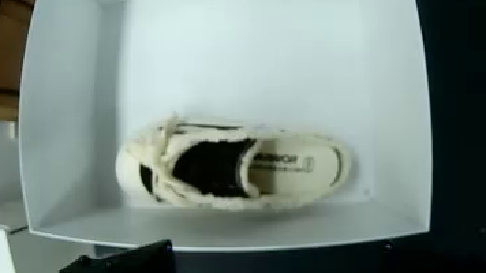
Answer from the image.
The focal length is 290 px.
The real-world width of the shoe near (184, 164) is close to 3 inches.
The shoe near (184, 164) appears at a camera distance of 11 inches.
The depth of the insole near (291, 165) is 12 inches.
